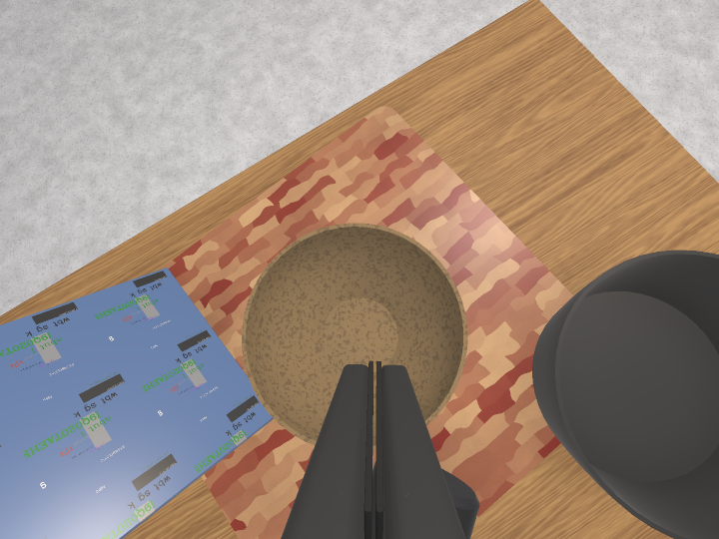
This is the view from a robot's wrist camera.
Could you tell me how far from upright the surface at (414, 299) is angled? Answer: 39 deg
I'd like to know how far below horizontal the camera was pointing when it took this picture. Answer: 76 deg
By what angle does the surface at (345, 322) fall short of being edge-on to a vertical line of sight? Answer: 90 deg
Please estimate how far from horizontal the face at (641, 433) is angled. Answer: 0 deg
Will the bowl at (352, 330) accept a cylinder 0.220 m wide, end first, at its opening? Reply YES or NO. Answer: NO
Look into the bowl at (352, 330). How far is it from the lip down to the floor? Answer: 0.070 m
